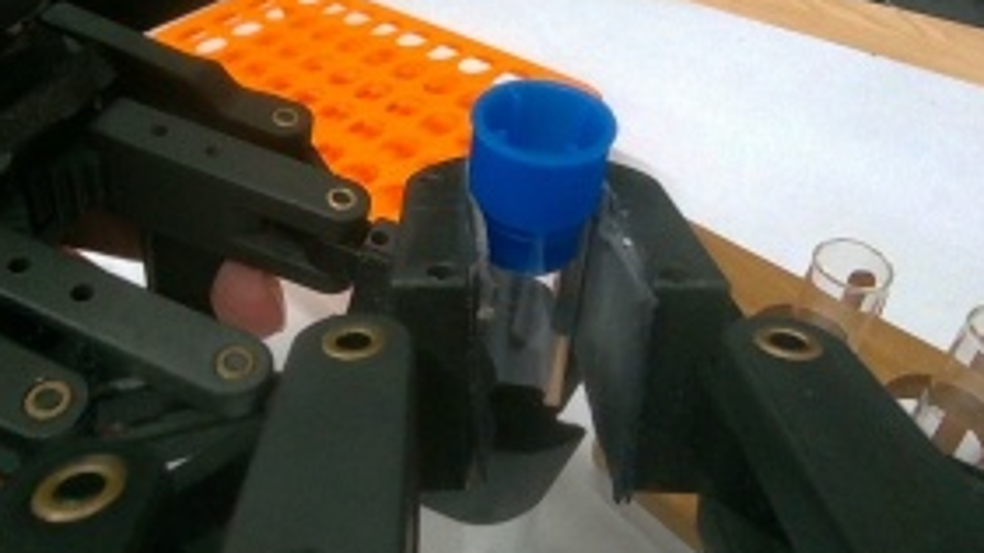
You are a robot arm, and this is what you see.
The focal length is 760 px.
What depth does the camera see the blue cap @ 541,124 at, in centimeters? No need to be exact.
8 centimeters
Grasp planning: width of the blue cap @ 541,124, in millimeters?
13 millimeters
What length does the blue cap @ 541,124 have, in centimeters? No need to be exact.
2 centimeters
